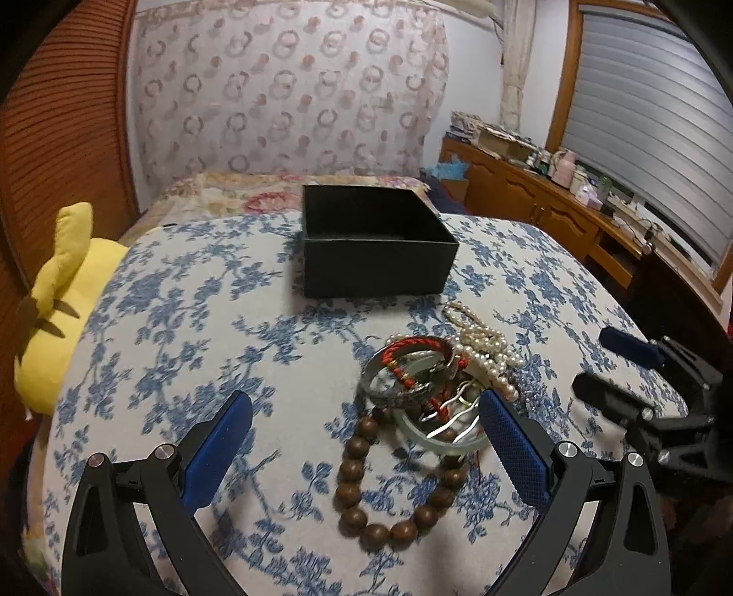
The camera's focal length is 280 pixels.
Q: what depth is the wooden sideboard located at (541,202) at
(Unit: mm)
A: 1252 millimetres
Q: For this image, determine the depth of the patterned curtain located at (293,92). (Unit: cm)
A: 145.8 centimetres
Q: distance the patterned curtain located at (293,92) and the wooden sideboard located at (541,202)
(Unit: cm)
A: 173.3 centimetres
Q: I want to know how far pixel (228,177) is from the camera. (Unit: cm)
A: 114.9 centimetres
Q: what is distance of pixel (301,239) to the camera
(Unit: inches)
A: 12.0 inches
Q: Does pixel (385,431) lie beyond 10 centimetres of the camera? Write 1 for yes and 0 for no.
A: 1
